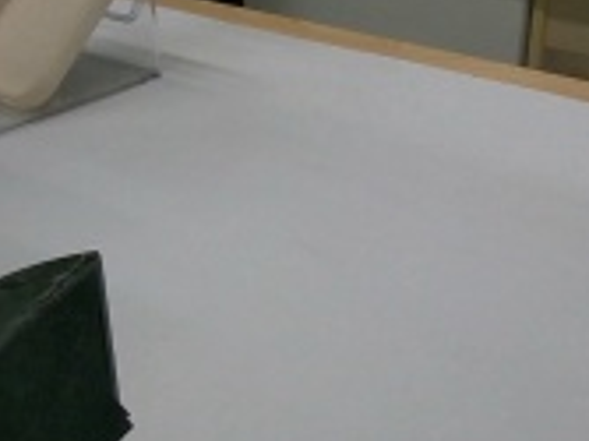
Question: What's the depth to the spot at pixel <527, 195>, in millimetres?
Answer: Close to 331 mm.

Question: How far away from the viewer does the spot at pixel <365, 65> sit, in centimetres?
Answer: Somewhere near 48.5 cm.

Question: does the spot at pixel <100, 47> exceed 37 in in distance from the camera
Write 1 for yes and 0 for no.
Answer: 0

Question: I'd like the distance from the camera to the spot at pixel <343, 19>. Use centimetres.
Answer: It's 175.0 cm away.

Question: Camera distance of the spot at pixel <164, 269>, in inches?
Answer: Somewhere near 11.5 in.

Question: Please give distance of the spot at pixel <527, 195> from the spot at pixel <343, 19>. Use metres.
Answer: Best guess: 1.487 m.

